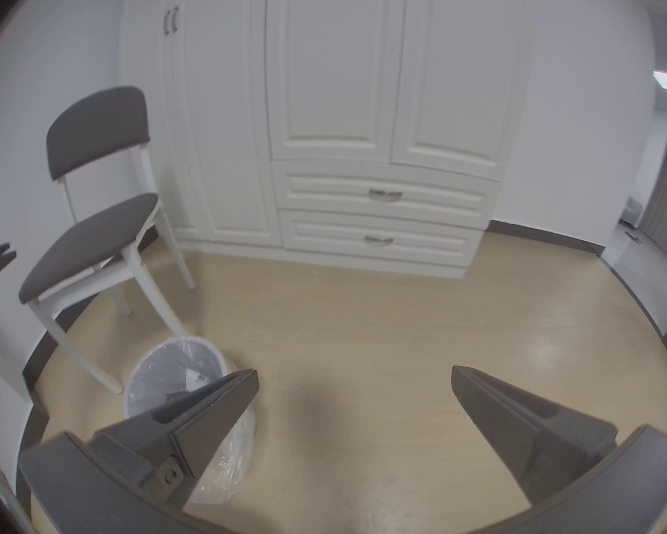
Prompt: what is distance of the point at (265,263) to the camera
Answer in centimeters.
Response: Roughly 96.1 centimeters.

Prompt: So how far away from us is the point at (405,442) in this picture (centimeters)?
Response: It's about 39.7 centimeters away.

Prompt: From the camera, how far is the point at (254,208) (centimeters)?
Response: Maybe 81.1 centimeters.

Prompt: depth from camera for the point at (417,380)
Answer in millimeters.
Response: Close to 522 millimeters.

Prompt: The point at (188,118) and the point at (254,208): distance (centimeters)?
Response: roughly 44.9 centimeters

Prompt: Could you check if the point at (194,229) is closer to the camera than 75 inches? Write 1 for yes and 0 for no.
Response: 1

